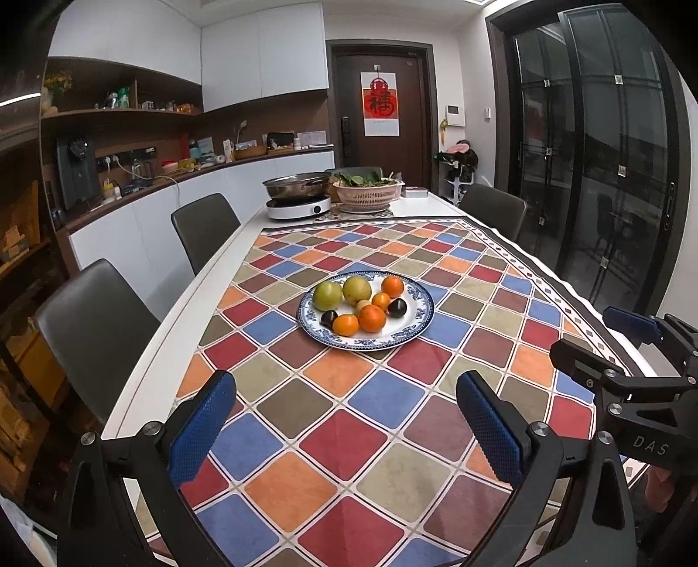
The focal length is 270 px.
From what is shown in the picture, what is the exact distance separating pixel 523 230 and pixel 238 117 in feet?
8.38

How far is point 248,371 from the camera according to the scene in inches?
13.50

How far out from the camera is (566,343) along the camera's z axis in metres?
0.11

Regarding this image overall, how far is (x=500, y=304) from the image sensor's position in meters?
0.43

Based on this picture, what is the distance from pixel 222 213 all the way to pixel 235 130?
1.45 meters

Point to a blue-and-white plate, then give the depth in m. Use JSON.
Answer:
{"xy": [416, 321], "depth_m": 0.394}

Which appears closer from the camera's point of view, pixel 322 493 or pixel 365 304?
pixel 322 493

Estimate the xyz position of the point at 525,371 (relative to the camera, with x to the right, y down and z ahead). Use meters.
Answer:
(0.244, 0.102, 0.296)

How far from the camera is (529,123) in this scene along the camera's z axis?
129.7cm

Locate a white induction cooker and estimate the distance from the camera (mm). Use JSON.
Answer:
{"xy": [299, 205], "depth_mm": 890}

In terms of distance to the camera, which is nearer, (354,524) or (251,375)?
(354,524)

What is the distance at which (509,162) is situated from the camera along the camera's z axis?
1.60 m

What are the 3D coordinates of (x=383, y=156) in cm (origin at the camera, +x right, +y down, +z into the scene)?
(35.9, -134.9, 232.4)

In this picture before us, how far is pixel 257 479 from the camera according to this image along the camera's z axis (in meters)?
0.21

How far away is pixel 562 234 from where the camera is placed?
4.135ft

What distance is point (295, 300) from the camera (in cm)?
48.8

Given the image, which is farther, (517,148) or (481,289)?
(517,148)

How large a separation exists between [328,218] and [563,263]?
146.2 cm

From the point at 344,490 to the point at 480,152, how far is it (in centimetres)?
249.4
